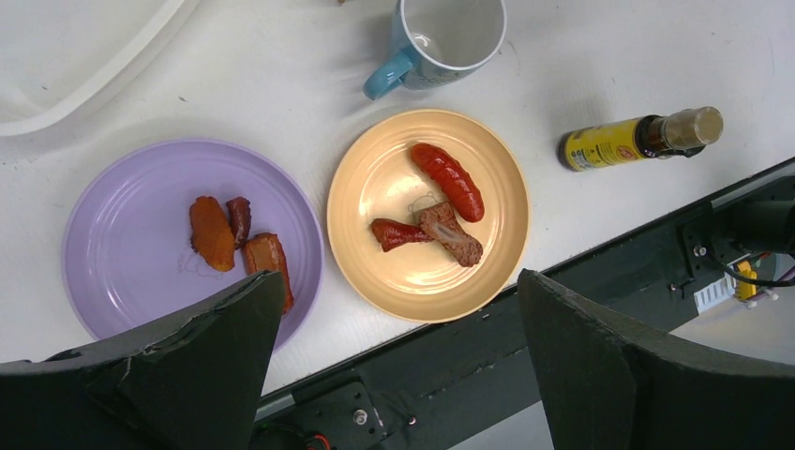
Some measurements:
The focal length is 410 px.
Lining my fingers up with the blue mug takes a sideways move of 40 millimetres to the right.
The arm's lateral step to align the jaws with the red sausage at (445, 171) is 40 millimetres to the right.
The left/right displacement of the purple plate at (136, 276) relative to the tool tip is 222 millimetres to the left.
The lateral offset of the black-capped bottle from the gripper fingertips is 203 millimetres to the right.
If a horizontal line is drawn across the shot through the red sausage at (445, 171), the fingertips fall below it.
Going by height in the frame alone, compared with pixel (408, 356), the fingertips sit higher.
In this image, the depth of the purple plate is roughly 337 millimetres.
